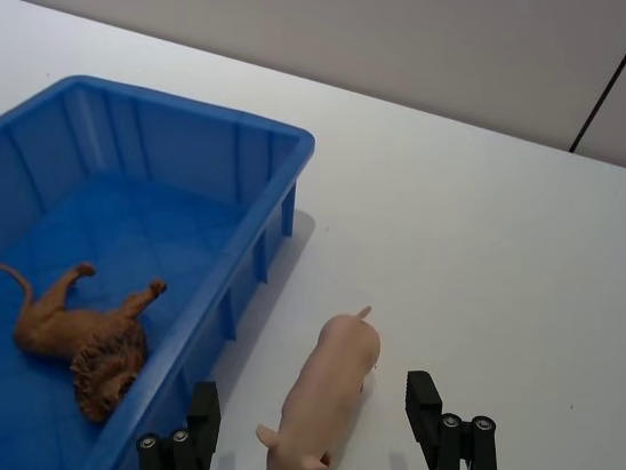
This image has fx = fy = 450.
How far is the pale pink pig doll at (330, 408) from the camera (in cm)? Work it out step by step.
Real size ≈ 3.1 cm
Opposite edges: (293, 384), (352, 422)
Apparent size = √((352 - 293)² + (422 - 384)²) = 70 px
Distance = focal length × real size / apparent size = 450 × 3.1 / 70 = 19.9 cm
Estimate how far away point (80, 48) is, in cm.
49.4
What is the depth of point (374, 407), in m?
0.24
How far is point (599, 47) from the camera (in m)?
0.37
